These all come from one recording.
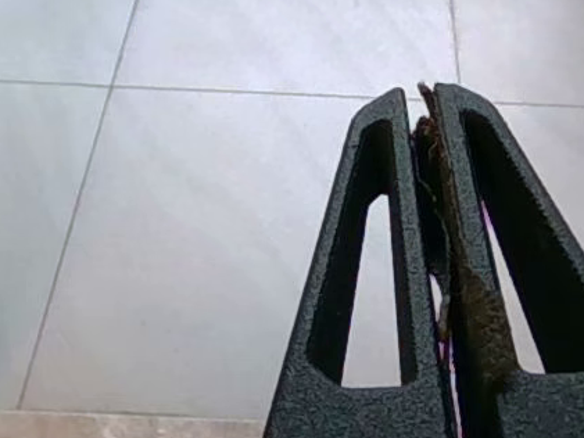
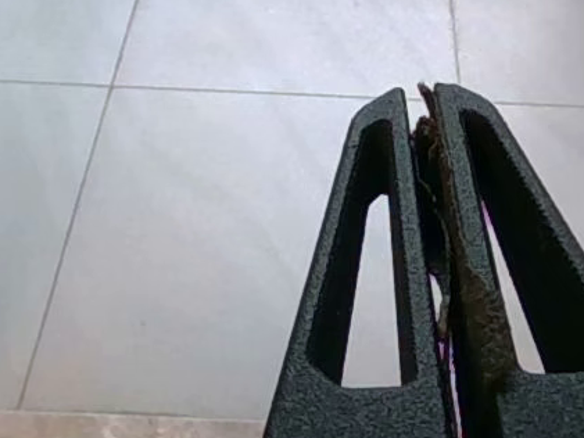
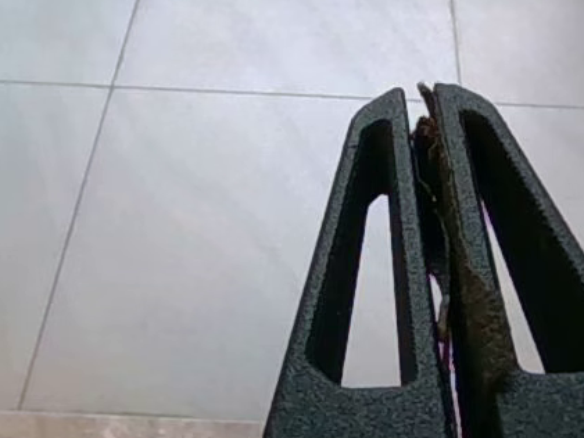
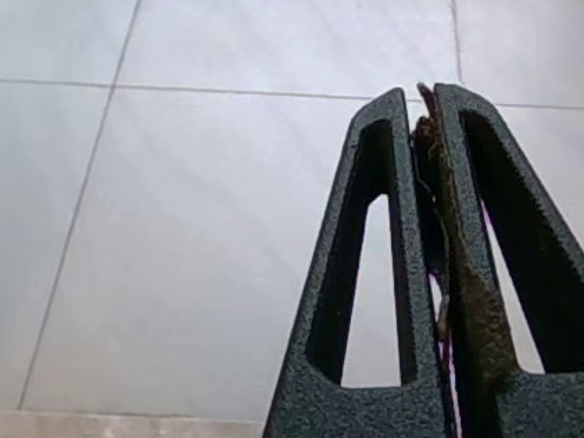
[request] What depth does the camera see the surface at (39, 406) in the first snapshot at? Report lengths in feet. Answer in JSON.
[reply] {"estimate_ft": 3.8}
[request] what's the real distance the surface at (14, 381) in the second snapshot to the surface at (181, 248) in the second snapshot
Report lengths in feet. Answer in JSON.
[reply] {"estimate_ft": 0.9}
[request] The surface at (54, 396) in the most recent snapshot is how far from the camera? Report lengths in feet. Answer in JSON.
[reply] {"estimate_ft": 3.9}
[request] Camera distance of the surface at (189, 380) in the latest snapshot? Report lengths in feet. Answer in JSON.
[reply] {"estimate_ft": 3.9}
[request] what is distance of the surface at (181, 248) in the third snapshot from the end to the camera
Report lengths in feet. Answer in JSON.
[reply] {"estimate_ft": 4.3}
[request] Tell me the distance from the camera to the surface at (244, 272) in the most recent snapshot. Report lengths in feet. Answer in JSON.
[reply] {"estimate_ft": 4.2}
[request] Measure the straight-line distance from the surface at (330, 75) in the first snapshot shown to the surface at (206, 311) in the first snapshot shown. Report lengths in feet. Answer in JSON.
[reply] {"estimate_ft": 1.6}
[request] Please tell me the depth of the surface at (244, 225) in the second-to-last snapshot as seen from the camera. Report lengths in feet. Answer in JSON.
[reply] {"estimate_ft": 4.4}
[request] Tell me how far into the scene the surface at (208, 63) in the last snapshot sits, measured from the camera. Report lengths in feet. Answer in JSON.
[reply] {"estimate_ft": 5.1}
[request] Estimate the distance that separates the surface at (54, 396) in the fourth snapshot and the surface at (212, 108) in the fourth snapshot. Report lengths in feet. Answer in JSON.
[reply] {"estimate_ft": 1.7}
